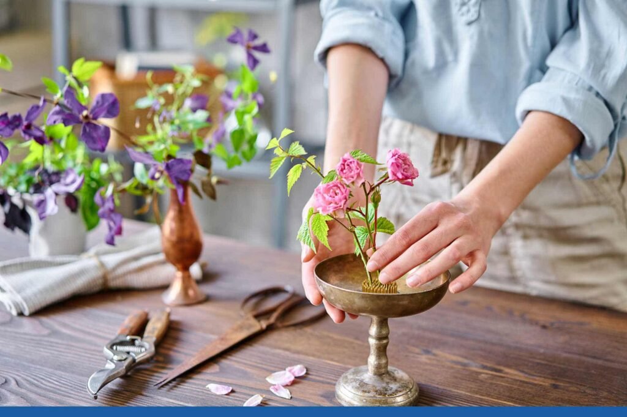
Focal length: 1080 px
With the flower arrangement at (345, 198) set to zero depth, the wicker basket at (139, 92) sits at 1.52 m.
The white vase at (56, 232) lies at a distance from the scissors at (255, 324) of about 0.40 m.
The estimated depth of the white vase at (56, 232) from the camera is 1.64 m.
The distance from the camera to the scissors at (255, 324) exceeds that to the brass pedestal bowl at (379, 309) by 0.23 m.
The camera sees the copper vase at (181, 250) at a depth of 1.53 m.
